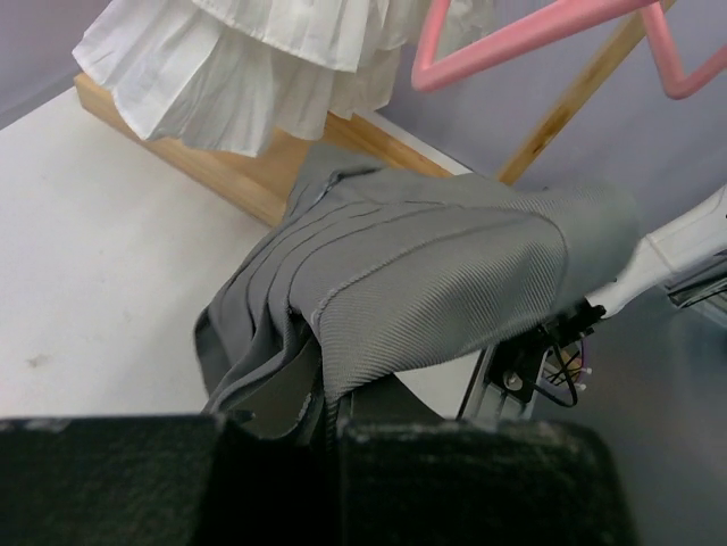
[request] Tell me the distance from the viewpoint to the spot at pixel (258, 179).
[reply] 621 mm
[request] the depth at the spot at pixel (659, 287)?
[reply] 805 mm
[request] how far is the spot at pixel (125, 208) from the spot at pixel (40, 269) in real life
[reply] 122 mm
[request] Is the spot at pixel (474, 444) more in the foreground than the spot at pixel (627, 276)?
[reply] Yes
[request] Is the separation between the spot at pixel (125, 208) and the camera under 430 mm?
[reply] No
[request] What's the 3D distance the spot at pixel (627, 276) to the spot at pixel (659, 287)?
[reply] 399 mm
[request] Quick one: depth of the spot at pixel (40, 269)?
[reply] 509 mm
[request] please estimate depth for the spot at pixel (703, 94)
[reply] 602 mm
